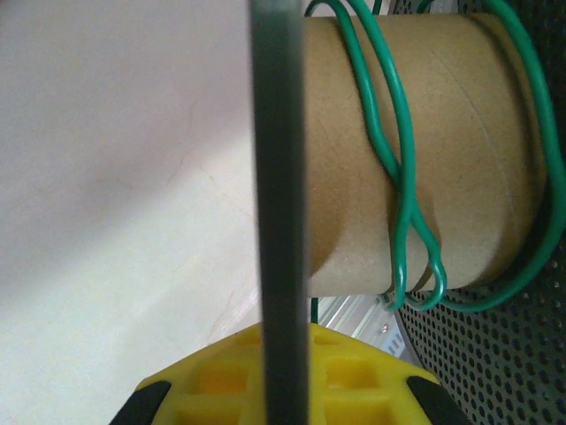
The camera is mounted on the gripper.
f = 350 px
Q: the spot at (x=13, y=308) further than 480 millimetres from cam
True or false?
A: False
Q: the spot at (x=181, y=344) further than 500 millimetres from cam
True or false?
A: False
Q: the spot at (x=207, y=263) further than 300 millimetres from cam
True or false?
A: True
Q: the spot at (x=521, y=101) further than 38 millimetres from cam
True or false?
A: True
Q: the spot at (x=172, y=15) further than 180 millimetres from cam
True or false?
A: True
Q: the spot at (x=11, y=157) further than 500 millimetres from cam
True or false?
A: False
Q: Estimate the distance that separates the spot at (x=207, y=263) and the spot at (x=24, y=32). Give it in mm. No need to be exact. Just the number.
A: 257
Q: Using depth, how far is the spot at (x=181, y=344) from the spot at (x=172, y=15)? Give it in mm. No need to be exact. Just the number.
A: 338
